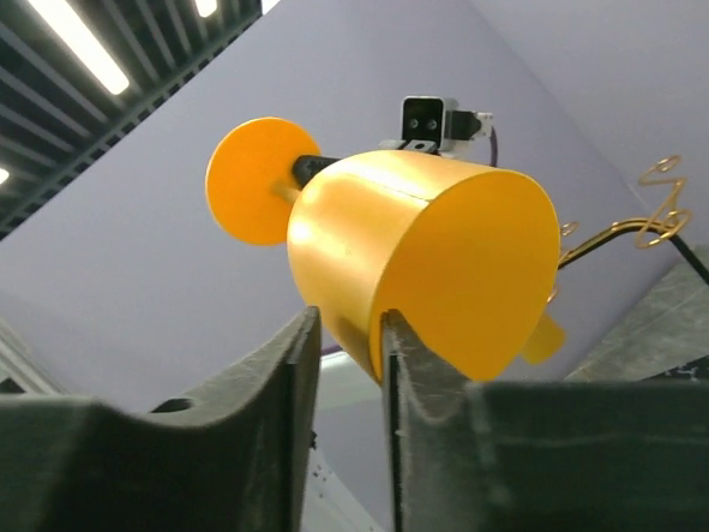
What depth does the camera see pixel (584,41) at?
28.8 inches or so.
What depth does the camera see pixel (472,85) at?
34.4 inches or so.
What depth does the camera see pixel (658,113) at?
28.6 inches or so.
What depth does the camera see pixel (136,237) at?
32.4 inches or so.
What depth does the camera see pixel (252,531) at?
2.7 inches or so.
